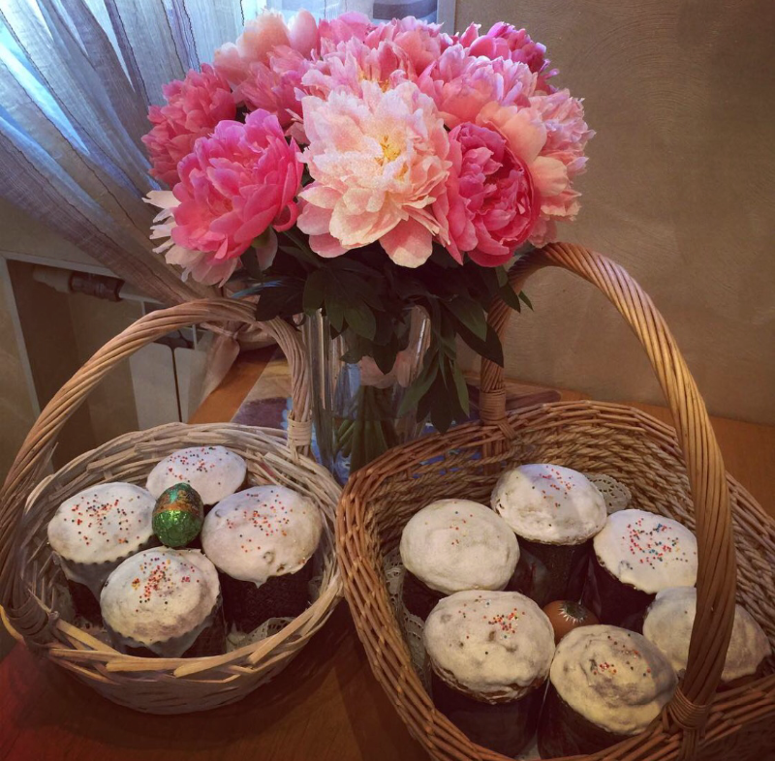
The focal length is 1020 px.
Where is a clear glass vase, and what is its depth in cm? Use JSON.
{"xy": [361, 395], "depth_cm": 85.8}
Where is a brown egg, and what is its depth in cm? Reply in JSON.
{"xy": [568, 617], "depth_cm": 78.0}
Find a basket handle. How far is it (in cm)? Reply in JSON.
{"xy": [694, 456], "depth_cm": 65.2}
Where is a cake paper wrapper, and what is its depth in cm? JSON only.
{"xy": [171, 643], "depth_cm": 74.3}
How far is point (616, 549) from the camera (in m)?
0.801
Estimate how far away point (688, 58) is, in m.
0.894
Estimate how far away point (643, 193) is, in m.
0.963
